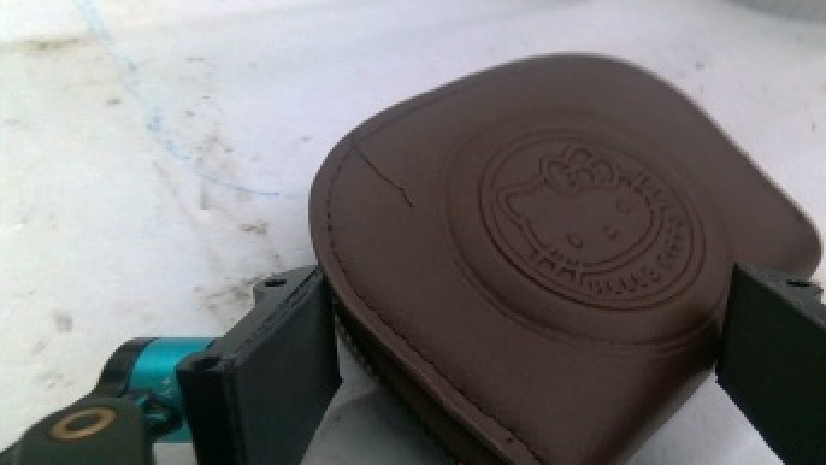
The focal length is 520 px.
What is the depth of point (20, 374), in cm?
9.6
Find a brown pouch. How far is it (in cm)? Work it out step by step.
Pixel: (543, 208)
Opposite edges: (396, 107), (687, 395)
Size in pixels = √((687 − 396)² + (395 − 107)²) = 409 px
Physical size ≈ 7.8 cm
Depth = focal length × physical size / size in pixels = 520 × 7.8 / 409 = 9.9 cm
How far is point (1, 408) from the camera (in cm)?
9.2
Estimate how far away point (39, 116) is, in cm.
12.9
